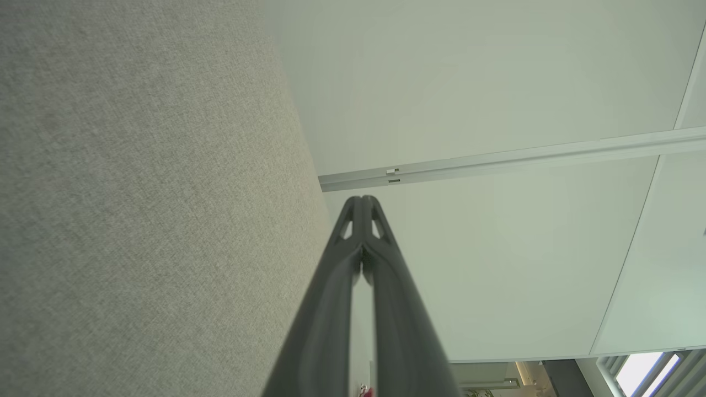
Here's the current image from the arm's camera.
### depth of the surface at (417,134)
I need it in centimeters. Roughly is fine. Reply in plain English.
Seen from the camera, the surface at (417,134) lies at a depth of 74 cm.

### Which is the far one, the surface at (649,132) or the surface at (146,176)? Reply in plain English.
In terms of distance to the camera, between the surface at (649,132) and the surface at (146,176) the larger belongs to the surface at (649,132).

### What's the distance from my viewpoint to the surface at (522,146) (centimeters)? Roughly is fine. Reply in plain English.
The distance from the camera to the surface at (522,146) comes out to 73 cm.

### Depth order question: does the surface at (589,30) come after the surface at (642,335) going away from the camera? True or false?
false

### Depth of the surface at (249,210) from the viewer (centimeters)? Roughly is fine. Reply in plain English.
The distance between the lens and the surface at (249,210) is 25 cm.

